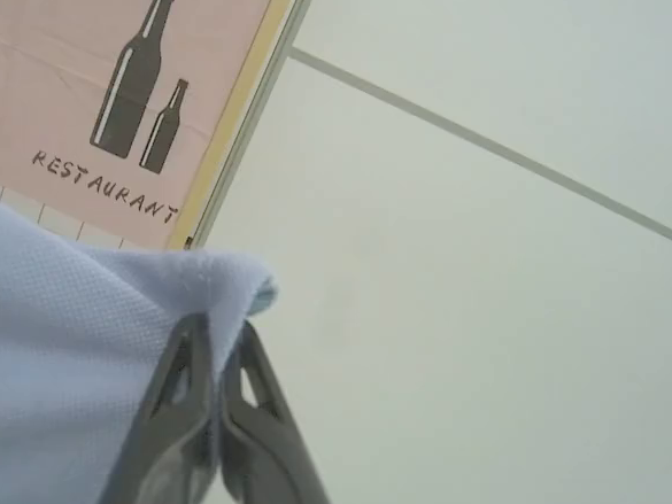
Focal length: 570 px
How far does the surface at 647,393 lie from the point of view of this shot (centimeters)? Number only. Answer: 103.8
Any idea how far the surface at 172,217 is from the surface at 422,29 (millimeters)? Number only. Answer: 434
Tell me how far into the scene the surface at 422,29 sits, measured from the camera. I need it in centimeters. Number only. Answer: 82.5
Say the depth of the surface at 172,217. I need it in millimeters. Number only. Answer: 641
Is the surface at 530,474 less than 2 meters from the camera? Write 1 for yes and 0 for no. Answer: 1
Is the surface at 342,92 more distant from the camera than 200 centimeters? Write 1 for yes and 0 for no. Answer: 0
